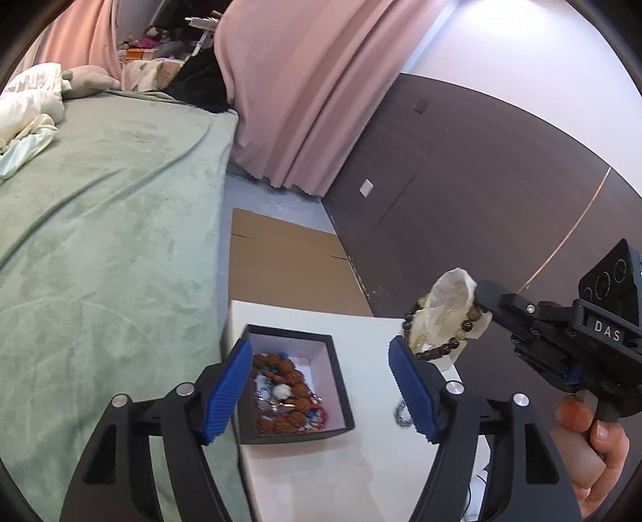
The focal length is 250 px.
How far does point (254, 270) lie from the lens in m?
1.040

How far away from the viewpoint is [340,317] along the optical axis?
0.410 metres

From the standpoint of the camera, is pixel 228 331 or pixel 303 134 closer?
pixel 228 331

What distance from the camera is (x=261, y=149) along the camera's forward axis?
1409 millimetres

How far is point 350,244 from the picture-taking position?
146.7 centimetres

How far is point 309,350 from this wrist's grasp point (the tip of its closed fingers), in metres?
0.175

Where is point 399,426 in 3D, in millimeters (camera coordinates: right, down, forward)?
(117, 223, 302)

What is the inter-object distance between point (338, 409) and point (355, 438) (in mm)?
73

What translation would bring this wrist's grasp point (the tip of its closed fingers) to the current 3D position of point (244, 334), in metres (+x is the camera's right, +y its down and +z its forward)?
(-0.077, 0.025, 0.105)

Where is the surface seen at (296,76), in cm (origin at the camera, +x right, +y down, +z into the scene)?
(-14.0, -114.2, 108.4)

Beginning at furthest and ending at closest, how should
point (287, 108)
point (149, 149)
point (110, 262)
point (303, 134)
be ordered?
point (303, 134) > point (287, 108) > point (149, 149) > point (110, 262)

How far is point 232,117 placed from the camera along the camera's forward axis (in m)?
1.014

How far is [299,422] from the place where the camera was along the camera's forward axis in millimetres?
221

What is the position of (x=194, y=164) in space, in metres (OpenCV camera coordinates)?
(-0.331, -0.288, 0.537)

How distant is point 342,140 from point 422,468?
65.40 inches

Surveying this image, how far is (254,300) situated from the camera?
0.928 m

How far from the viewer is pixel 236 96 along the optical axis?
105.2 centimetres

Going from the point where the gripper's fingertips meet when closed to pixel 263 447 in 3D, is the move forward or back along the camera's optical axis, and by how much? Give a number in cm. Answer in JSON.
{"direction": "forward", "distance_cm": 7.7}

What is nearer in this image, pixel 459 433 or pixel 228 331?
pixel 459 433

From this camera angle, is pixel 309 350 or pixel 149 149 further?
pixel 149 149

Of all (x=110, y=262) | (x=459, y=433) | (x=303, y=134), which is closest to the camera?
(x=459, y=433)

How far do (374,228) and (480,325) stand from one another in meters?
1.221

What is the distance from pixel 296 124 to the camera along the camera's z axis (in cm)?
131.1

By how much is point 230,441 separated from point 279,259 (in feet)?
3.288

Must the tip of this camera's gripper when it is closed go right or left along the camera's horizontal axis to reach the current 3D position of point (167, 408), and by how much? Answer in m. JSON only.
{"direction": "left", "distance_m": 0.049}

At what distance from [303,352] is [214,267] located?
0.636ft

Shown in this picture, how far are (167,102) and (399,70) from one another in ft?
4.656
